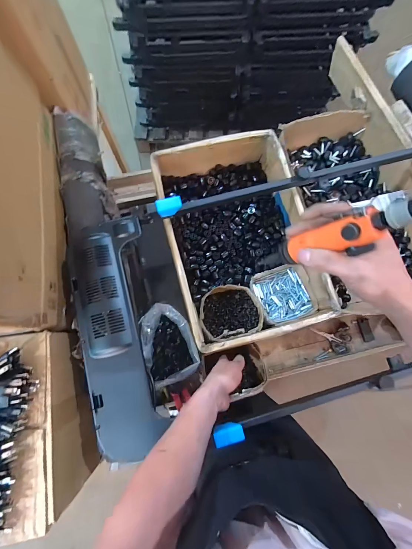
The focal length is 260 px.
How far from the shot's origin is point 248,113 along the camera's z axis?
1453mm

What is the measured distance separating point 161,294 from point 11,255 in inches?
28.42

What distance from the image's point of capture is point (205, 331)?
660mm

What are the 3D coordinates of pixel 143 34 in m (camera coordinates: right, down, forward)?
(-0.250, -0.956, 1.031)

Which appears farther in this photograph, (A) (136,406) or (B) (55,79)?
(B) (55,79)

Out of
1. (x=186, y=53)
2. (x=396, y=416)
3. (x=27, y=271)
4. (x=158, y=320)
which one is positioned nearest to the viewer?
(x=27, y=271)

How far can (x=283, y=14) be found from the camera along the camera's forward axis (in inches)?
41.96

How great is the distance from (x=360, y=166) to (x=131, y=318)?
0.803 m

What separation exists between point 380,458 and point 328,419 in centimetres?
30.3

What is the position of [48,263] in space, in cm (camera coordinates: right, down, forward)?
(-32.5, -2.3, 53.6)

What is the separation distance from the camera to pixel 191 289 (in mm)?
724

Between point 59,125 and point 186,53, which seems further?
point 186,53

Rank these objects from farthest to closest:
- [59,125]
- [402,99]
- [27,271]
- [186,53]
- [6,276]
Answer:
[186,53], [402,99], [59,125], [27,271], [6,276]

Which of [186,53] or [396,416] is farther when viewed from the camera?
[396,416]

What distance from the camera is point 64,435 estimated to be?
0.507 meters

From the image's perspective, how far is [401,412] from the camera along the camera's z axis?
125.6 centimetres

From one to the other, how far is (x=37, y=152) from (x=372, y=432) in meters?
1.885

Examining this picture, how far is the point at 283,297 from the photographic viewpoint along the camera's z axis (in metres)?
0.734

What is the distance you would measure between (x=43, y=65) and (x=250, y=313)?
0.775 m

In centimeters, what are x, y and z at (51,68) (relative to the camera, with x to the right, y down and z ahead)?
(-37.7, -50.2, 63.2)

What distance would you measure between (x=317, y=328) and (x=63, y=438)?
71.7cm

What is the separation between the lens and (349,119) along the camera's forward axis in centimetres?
79.1

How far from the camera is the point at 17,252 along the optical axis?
0.451 meters
